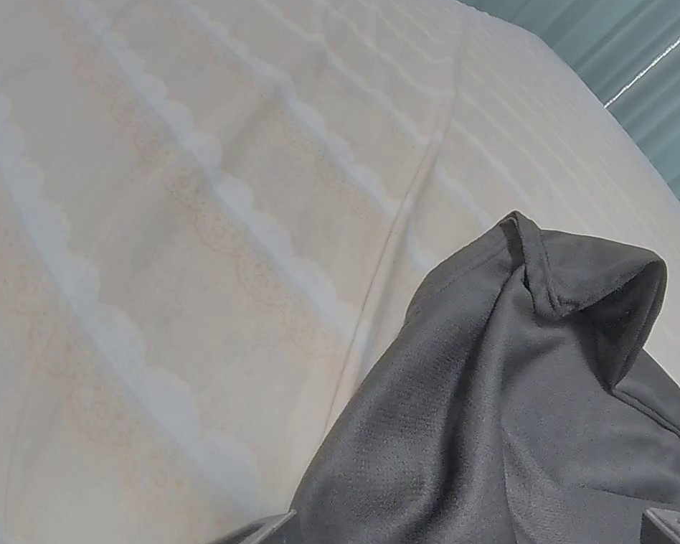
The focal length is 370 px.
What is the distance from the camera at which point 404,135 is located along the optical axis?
10.37 inches

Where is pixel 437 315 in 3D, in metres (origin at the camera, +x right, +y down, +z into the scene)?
(0.044, 0.020, 0.167)

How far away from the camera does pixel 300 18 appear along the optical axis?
31.2cm

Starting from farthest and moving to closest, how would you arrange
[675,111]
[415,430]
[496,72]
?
[675,111]
[496,72]
[415,430]

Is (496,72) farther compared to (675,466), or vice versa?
(496,72)

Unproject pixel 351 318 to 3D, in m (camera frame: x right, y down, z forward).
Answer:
(0.005, 0.020, 0.165)

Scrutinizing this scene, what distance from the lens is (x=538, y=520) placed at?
13.0cm

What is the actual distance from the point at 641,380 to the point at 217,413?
0.938ft

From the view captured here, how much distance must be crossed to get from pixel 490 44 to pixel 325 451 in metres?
0.70

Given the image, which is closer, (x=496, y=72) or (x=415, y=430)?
(x=415, y=430)

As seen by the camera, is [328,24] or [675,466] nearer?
[675,466]

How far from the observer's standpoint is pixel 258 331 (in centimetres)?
14.7

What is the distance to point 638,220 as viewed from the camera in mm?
451

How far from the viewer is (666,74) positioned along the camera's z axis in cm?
96.9

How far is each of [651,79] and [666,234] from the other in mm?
1007

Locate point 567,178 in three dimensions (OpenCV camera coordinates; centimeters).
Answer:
(25.2, -11.9, 37.4)

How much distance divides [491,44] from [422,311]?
62.9cm

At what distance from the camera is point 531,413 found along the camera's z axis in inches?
6.56

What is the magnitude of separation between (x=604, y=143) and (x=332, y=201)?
717 mm

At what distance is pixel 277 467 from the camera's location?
120 mm

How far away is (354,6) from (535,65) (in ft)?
1.72

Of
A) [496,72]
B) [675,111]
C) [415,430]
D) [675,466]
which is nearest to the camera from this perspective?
[415,430]

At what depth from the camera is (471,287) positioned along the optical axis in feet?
0.63
